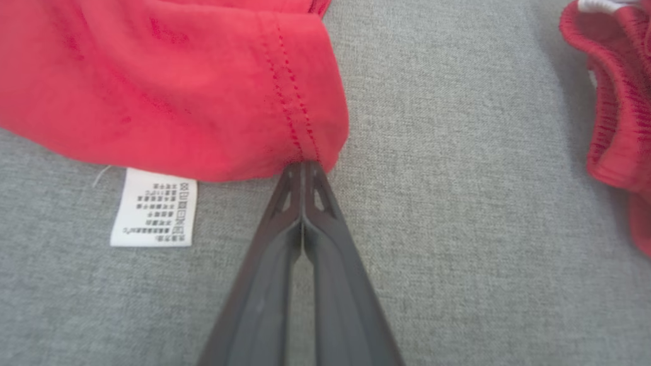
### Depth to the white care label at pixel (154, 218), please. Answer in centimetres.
That's 10.6 cm.

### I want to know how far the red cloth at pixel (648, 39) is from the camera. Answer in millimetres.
I'd say 113 mm.

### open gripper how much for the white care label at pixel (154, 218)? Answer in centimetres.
I'd say 2.6 cm.

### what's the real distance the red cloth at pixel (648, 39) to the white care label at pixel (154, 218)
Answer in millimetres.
Roughly 199 mm.

